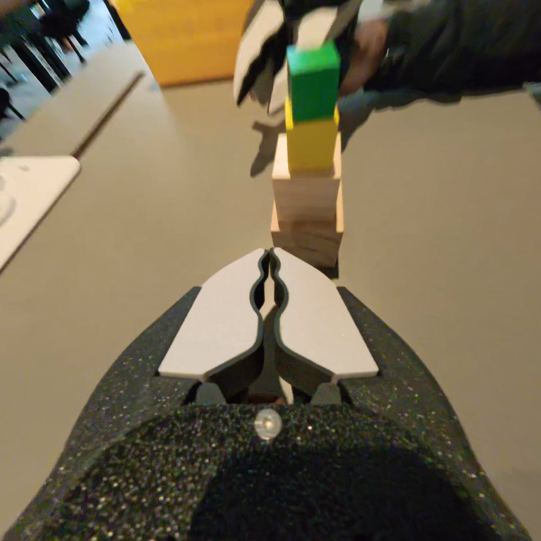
distance camera to the yellow-orange box at 187,38: 34.3 centimeters
the spot at 153,289 distance from lens: 20.7 centimeters
true distance the spot at 99,263 to the smaller bare-wood cube at 306,199: 21.7 centimeters
